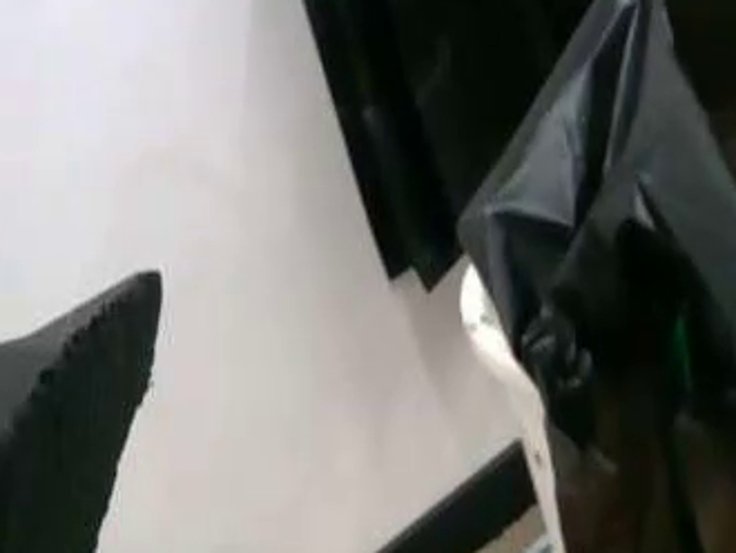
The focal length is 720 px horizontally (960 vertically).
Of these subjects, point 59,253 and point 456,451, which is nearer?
point 59,253

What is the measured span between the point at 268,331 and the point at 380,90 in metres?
0.162

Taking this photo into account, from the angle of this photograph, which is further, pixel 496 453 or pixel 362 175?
pixel 496 453

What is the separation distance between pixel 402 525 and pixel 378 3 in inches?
12.86

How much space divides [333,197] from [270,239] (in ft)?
0.181

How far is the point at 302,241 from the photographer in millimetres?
559

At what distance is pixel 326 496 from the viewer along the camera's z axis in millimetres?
591

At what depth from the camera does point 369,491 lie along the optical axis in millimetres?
605

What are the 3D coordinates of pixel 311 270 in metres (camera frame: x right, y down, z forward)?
(-0.044, -0.003, 0.565)

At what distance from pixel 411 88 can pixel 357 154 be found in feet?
0.183

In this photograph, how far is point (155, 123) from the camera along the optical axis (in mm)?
510

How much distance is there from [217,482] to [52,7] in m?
0.278

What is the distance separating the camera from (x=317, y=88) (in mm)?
552

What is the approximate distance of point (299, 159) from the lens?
55.2cm

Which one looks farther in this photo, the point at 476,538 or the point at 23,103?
the point at 476,538

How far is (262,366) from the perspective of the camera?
55.8 centimetres

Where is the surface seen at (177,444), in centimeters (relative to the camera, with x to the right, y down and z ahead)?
(-14.2, 9.4, 53.9)

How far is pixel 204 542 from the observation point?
55.6 centimetres

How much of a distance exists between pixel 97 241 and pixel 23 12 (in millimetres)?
120

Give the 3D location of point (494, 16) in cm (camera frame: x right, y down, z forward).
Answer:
(9.9, -15.2, 56.2)

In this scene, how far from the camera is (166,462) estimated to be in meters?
0.538
